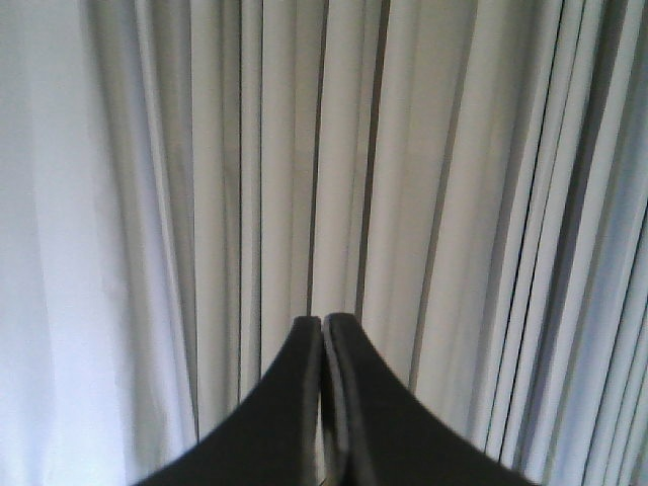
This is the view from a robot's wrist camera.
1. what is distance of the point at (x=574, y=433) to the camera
114.2 centimeters
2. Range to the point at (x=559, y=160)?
92.3 centimeters
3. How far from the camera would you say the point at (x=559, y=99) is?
89.4 centimeters
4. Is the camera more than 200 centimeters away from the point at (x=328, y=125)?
no
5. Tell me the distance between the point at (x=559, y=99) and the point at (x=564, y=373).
57.1 centimeters
